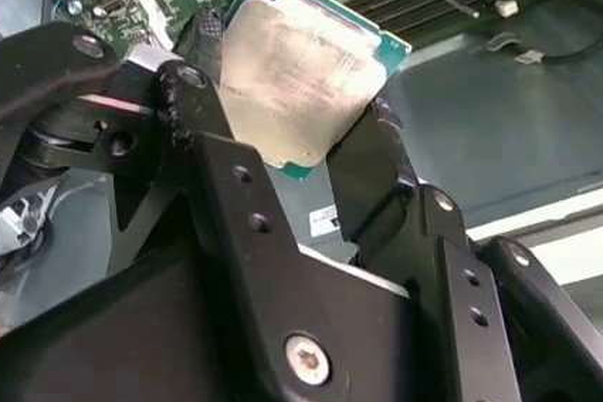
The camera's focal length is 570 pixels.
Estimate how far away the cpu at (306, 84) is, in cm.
15.1
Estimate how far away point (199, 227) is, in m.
0.080
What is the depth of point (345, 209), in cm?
14.0
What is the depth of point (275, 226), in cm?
8.1
